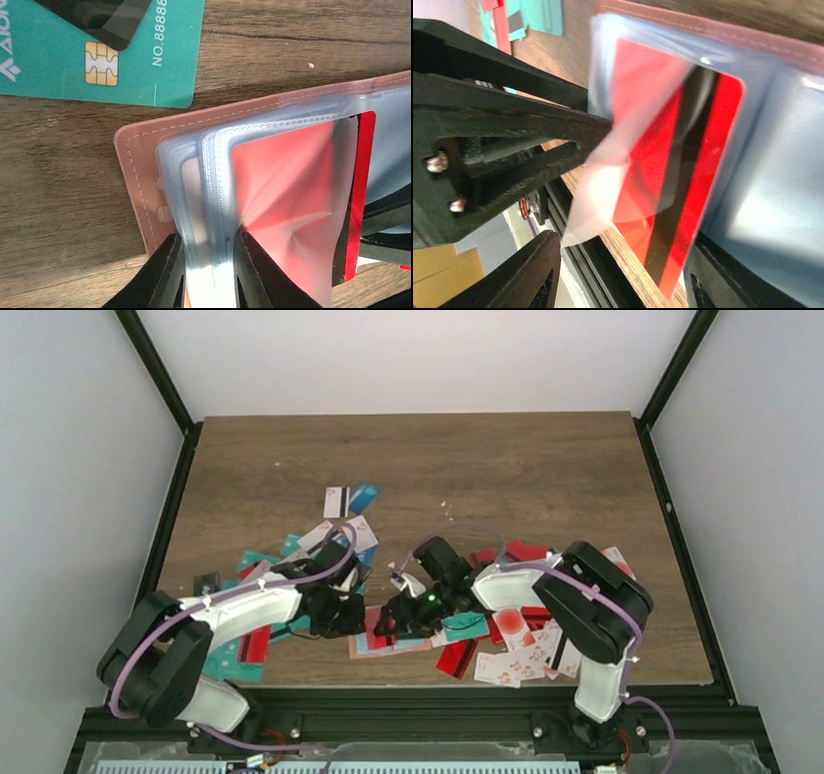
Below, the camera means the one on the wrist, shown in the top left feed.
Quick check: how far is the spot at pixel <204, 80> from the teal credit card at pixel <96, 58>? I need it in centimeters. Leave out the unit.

3

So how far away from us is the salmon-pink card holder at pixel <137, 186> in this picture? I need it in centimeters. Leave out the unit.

8

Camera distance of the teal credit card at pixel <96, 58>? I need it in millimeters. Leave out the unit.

69

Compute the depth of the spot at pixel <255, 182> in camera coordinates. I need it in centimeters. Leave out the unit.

9

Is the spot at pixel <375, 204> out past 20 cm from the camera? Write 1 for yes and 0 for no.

0

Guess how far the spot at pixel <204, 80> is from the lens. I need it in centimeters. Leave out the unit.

8

